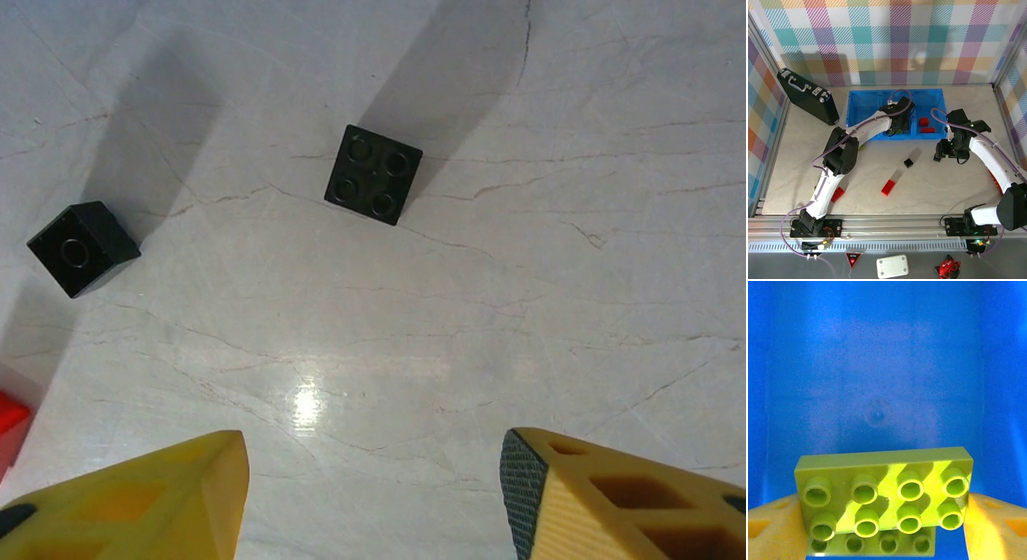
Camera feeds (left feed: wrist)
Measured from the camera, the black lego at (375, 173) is 0.179 metres away.
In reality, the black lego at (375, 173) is 0.031 metres wide.
